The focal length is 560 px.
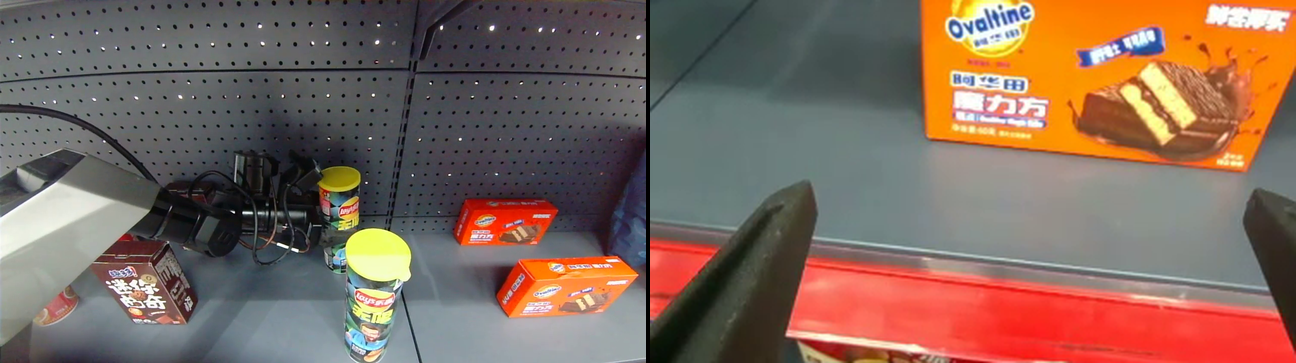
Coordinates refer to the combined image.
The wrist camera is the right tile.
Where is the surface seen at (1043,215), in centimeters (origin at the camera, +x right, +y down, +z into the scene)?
(3.4, 1.7, 27.7)

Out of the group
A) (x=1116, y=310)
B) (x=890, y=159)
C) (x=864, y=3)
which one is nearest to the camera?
(x=1116, y=310)

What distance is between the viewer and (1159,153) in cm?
30.6

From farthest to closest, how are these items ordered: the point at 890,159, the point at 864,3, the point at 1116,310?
the point at 864,3
the point at 890,159
the point at 1116,310

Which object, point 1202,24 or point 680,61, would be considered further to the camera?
point 680,61

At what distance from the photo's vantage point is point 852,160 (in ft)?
1.017

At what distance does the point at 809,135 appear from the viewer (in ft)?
1.076

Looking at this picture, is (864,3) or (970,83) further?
(864,3)

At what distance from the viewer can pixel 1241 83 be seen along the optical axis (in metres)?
0.273

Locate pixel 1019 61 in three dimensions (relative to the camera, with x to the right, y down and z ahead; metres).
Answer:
(0.024, -0.060, 0.286)

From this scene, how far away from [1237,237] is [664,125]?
318 millimetres

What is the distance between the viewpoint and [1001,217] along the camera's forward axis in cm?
27.6

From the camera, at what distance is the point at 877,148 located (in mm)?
318

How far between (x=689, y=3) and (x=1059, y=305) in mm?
379

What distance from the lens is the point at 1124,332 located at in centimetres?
24.9

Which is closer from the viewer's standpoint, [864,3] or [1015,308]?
[1015,308]

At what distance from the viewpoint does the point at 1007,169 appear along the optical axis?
305 millimetres

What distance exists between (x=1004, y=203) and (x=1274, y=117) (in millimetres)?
191

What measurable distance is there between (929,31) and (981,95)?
4.1 cm

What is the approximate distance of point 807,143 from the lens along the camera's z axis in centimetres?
32.1

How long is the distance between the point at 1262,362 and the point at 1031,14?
19.2 cm

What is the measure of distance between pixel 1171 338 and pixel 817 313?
0.534 feet

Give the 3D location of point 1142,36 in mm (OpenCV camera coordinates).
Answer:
(80, -68, 269)
